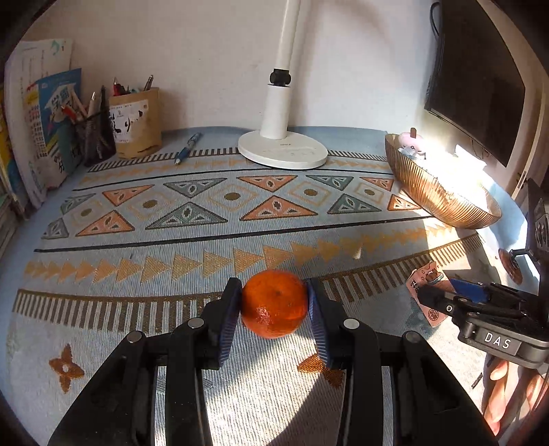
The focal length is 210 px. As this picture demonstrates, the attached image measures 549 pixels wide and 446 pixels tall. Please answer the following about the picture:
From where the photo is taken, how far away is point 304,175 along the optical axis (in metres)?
0.303

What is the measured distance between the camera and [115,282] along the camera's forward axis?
0.140 meters

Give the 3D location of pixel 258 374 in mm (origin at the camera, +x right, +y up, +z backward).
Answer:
(-9, -92, -110)

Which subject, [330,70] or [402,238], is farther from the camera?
[330,70]

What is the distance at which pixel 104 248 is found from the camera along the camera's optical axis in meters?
0.162

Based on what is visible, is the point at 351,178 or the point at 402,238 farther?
the point at 351,178

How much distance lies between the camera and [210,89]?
1.108 ft

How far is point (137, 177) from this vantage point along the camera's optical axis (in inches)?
10.23

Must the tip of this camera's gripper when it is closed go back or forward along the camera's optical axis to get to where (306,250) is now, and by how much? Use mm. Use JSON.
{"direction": "forward", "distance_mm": 64}

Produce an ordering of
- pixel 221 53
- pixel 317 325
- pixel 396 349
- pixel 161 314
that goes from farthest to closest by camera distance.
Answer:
pixel 221 53
pixel 161 314
pixel 317 325
pixel 396 349

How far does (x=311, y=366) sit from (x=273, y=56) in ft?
1.553

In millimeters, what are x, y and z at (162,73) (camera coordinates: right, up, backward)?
(-211, 301, -284)

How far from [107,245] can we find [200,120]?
1.056ft

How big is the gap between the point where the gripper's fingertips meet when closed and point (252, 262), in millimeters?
49

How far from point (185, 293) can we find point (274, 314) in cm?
8.1

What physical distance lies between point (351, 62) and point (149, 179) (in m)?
0.471

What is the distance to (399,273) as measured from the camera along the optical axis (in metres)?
0.182

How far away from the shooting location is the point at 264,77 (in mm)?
342

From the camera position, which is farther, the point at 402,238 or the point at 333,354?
the point at 402,238

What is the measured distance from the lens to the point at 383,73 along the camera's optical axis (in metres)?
0.359

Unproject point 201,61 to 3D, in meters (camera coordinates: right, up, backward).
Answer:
(-0.135, 0.320, -0.290)

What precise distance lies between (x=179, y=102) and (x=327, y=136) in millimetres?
329

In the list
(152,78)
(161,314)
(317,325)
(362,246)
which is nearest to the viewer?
(317,325)

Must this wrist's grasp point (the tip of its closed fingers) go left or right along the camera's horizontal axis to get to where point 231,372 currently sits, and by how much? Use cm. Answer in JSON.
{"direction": "left", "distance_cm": 2.5}

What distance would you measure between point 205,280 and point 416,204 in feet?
1.099

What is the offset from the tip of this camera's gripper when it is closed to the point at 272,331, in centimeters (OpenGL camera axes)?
(0.1, -2.2, 2.4)

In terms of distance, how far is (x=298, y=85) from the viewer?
0.368m
